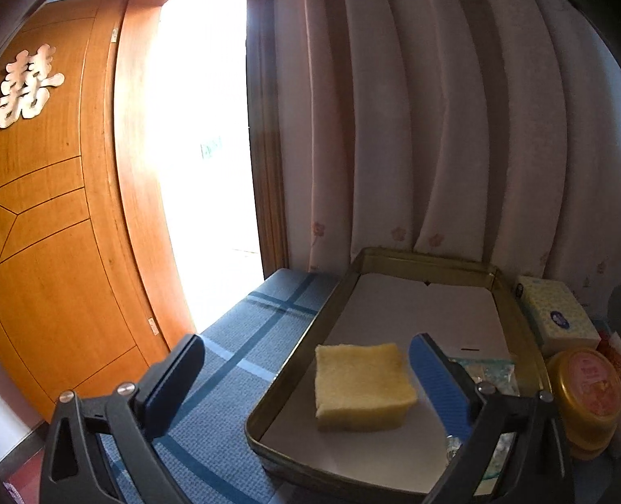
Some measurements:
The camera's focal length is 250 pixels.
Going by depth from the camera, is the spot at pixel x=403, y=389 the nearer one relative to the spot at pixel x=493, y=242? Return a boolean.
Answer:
true
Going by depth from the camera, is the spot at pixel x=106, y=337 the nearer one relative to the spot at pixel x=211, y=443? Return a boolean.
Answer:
false
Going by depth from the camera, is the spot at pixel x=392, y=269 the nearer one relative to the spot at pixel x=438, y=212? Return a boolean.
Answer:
false
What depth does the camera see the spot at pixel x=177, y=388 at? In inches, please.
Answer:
2.8
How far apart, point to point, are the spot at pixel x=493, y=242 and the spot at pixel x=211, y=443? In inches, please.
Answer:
14.6
